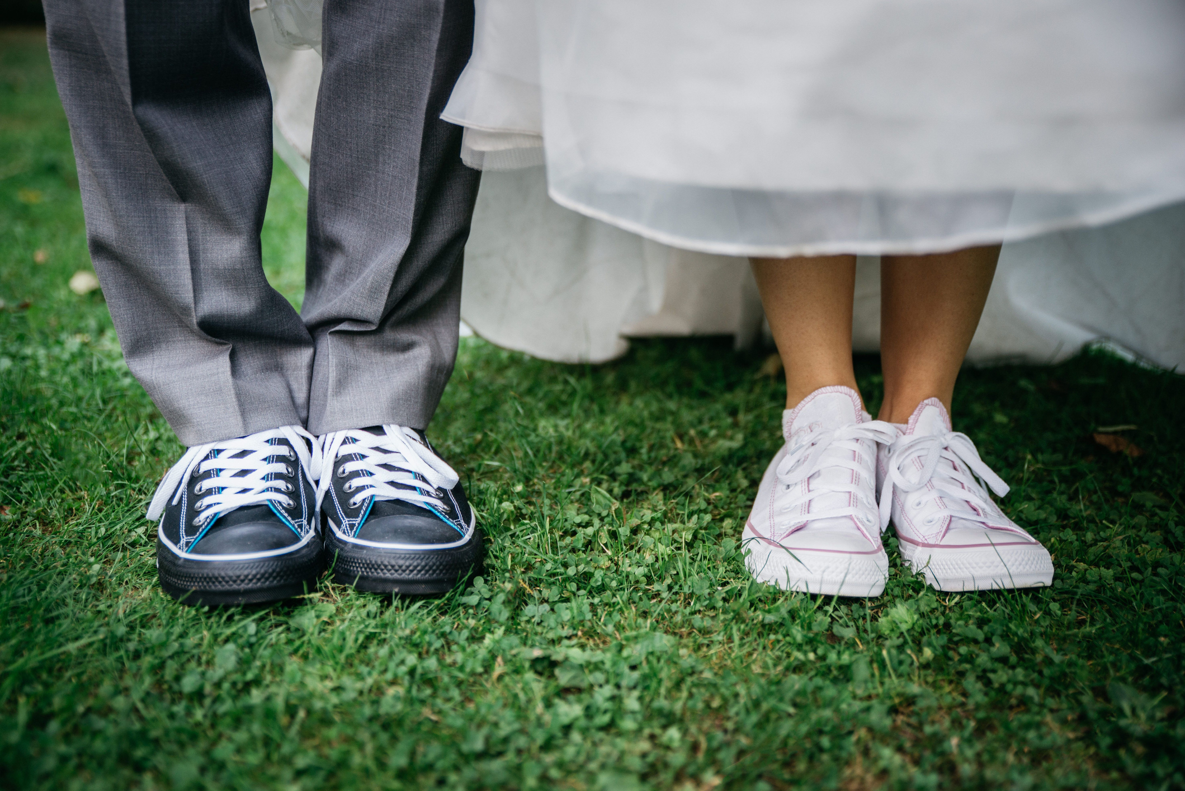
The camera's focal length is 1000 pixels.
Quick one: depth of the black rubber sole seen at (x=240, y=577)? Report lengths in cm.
62 cm
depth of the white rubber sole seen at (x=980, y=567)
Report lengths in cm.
66 cm
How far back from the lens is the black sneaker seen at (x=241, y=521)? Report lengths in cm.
64 cm
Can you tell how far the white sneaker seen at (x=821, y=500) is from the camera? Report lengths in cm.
69 cm
